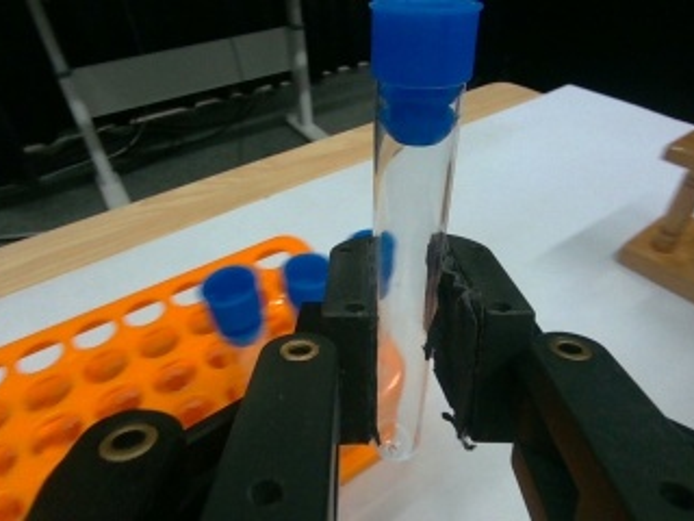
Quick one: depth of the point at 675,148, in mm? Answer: 251 millimeters
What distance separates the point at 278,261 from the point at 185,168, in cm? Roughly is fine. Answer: 156 centimeters
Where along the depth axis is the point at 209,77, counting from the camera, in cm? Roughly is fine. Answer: 162 centimeters
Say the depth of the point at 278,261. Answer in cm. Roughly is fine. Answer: 25 centimeters
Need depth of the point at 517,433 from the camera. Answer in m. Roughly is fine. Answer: 0.08 meters
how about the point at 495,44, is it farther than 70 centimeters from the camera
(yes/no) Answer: yes
